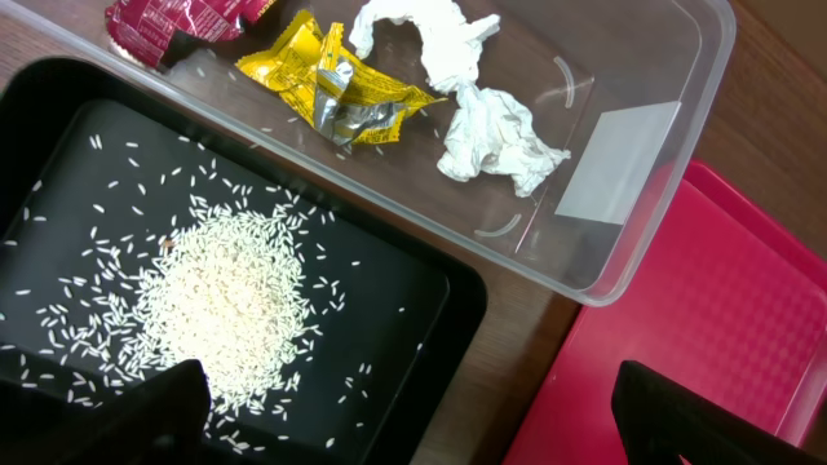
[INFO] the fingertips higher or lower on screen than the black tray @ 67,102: lower
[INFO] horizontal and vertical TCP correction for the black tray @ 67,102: 18 cm to the left / 4 cm up
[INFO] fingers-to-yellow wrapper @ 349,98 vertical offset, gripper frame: 4 cm up
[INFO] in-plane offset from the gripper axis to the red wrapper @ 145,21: 14 cm to the left / 8 cm up
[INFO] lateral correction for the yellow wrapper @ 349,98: left
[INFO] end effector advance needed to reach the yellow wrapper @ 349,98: 18 cm
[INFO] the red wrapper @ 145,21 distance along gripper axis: 17 cm
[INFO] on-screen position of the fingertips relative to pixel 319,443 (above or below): above
